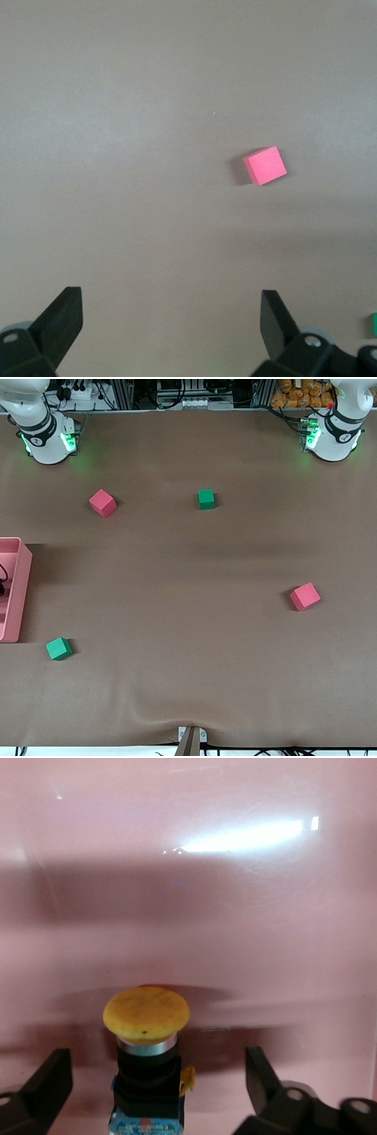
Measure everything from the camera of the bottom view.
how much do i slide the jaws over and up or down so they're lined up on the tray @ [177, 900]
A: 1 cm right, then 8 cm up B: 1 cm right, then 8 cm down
A
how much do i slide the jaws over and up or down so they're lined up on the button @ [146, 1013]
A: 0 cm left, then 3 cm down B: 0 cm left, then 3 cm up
B
